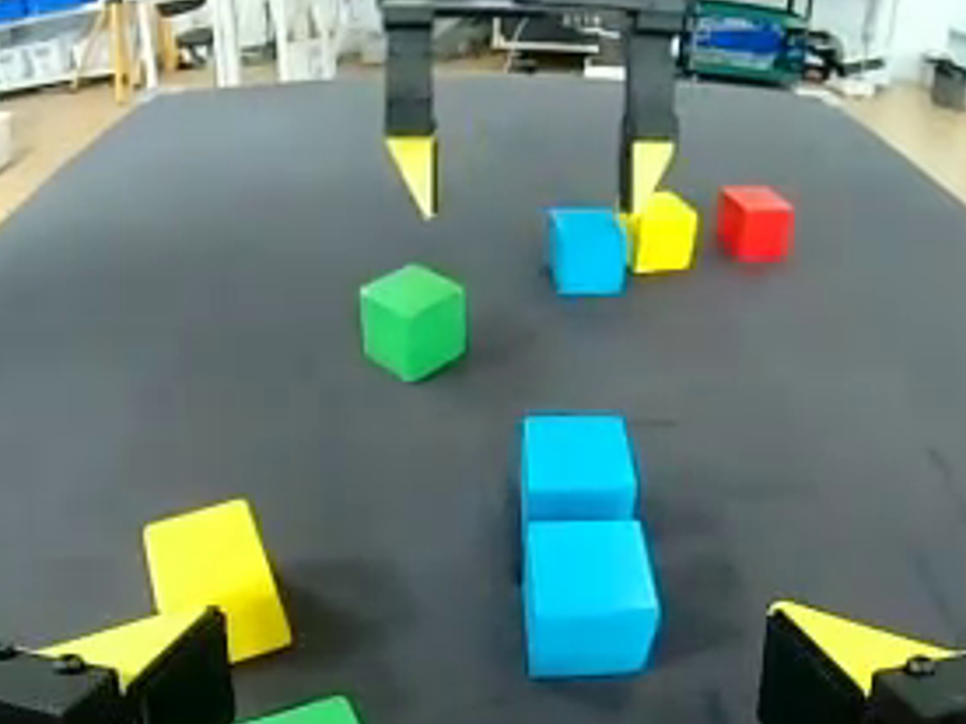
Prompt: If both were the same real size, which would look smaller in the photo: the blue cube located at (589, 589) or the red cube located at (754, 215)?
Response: The red cube

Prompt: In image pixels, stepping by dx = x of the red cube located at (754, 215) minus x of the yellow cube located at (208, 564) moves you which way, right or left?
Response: Right

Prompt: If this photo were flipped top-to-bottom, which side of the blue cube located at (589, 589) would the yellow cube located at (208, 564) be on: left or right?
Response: Left

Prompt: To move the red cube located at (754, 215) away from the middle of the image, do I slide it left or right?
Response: Right

